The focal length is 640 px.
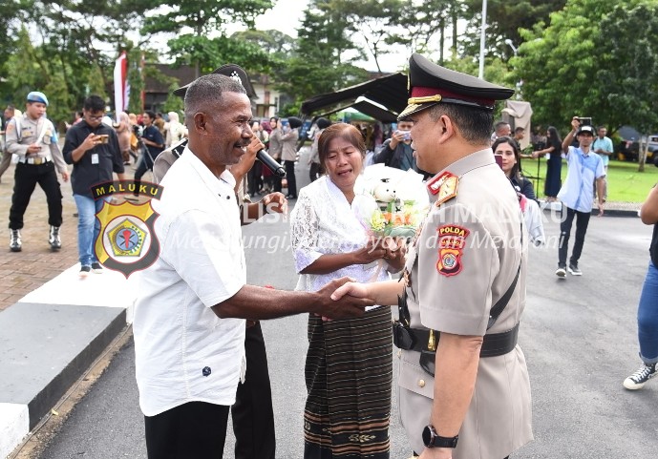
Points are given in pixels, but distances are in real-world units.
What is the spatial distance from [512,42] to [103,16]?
81.2 ft

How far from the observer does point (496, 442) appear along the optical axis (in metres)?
2.18

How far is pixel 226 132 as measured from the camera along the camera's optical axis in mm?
2398

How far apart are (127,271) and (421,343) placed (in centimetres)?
433

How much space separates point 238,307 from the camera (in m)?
2.26

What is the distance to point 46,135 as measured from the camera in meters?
8.22

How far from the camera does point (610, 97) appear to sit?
27328 mm

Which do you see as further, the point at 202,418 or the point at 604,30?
the point at 604,30

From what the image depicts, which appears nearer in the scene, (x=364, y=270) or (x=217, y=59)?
(x=364, y=270)

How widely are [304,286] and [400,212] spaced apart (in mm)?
716

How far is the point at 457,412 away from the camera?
1974 mm

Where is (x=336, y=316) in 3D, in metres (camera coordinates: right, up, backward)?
(0.03, -0.36, -2.69)

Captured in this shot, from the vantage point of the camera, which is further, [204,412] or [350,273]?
[350,273]

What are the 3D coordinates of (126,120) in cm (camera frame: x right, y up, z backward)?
(-389, 209, -1231)

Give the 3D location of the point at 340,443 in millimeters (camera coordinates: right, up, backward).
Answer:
(59, -1107, -3314)

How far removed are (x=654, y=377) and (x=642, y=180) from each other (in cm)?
2114

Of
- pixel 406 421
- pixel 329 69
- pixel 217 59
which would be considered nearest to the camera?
pixel 406 421

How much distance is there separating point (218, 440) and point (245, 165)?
151 centimetres

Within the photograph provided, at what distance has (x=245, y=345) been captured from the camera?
10.8ft

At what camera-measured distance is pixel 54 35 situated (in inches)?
1427

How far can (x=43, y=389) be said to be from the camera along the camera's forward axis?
4.04 m

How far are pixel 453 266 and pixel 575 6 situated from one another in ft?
105

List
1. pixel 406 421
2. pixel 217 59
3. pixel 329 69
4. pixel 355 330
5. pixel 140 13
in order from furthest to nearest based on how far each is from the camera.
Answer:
pixel 329 69 > pixel 140 13 > pixel 217 59 > pixel 355 330 > pixel 406 421
